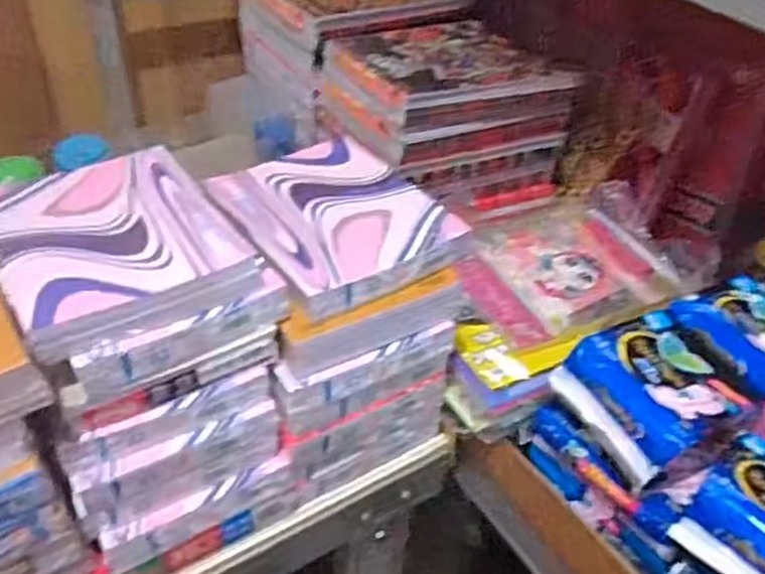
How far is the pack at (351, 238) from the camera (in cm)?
65.4
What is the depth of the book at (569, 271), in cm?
82.7
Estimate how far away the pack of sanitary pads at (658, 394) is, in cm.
63.4
